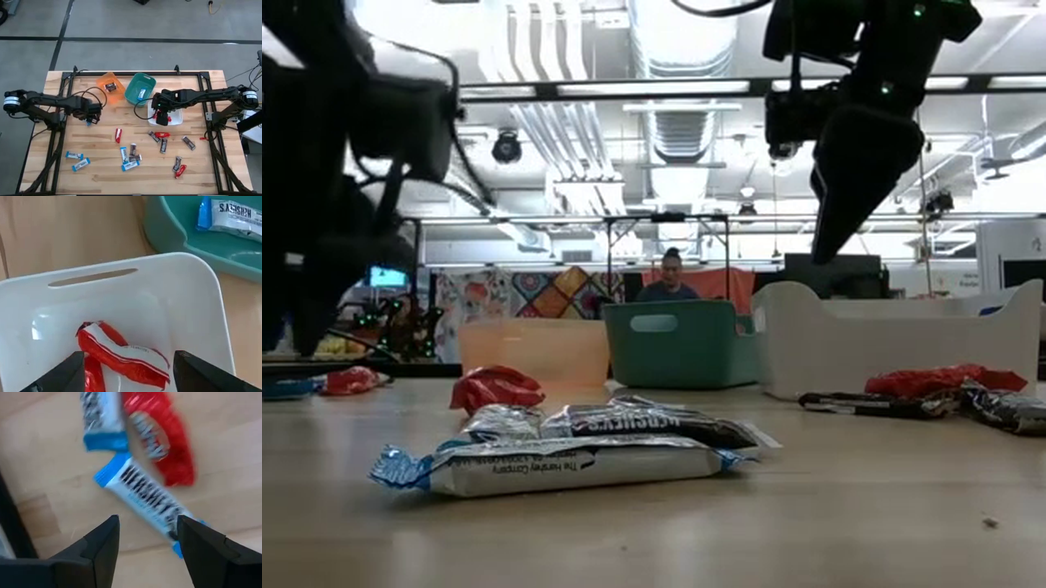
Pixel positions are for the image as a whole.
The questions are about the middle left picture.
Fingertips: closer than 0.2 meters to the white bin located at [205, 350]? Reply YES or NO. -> YES.
